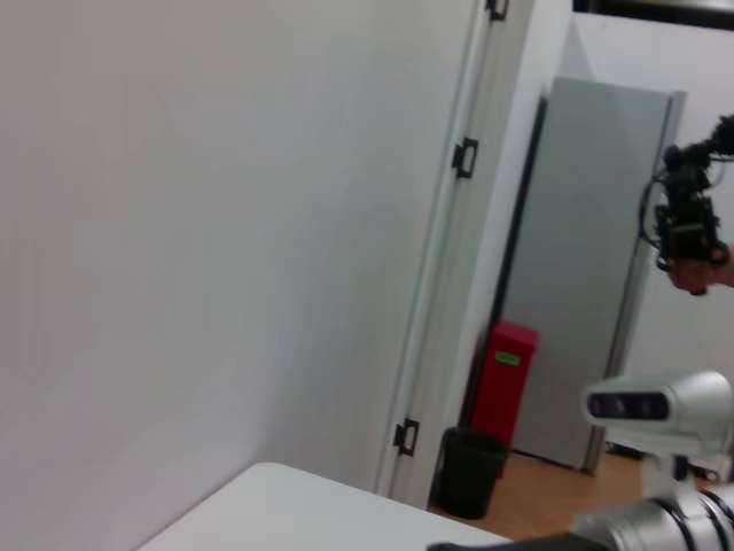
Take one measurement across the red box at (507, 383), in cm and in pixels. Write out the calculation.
Real size ≈ 16.2 cm
Endpoints: (480, 376), (523, 388)
Apparent size = √((523 - 480)² + (388 - 376)²) = 45 px
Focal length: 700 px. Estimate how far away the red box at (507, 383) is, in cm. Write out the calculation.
Distance = focal length · real size / apparent size = 700 · 16.2 / 45 = 252.0 cm
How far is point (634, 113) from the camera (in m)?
2.675
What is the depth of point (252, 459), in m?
0.731
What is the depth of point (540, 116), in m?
2.720
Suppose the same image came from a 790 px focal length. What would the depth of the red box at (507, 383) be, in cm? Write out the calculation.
Distance = focal length · real size / apparent size = 790 · 16.2 / 45 = 284.4 cm
